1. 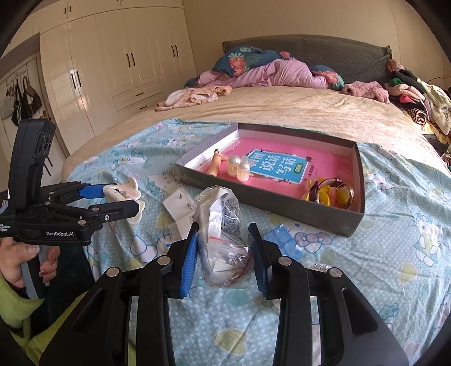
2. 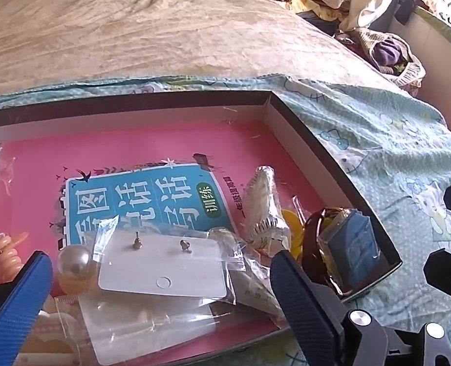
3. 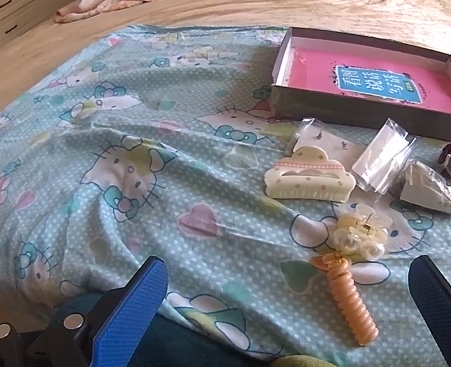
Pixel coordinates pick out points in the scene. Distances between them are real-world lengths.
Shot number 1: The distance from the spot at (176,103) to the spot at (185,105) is 9 cm.
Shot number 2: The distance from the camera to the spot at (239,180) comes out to 26 cm.
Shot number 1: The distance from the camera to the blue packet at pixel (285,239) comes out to 17 cm.
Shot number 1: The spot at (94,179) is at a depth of 39 cm.
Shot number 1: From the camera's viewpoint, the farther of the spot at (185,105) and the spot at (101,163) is the spot at (185,105).
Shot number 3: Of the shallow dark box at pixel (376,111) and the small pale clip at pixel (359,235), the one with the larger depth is the shallow dark box.
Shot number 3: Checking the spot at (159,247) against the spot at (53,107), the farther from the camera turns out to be the spot at (53,107).
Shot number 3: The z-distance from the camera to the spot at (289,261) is 22 cm.
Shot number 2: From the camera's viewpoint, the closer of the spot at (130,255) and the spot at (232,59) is the spot at (130,255).
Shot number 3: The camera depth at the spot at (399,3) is 76 cm.
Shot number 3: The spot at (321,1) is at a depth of 70 cm.
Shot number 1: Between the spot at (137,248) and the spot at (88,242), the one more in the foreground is the spot at (88,242).
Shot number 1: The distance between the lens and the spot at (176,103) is 103 cm.
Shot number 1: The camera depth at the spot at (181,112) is 83 cm.
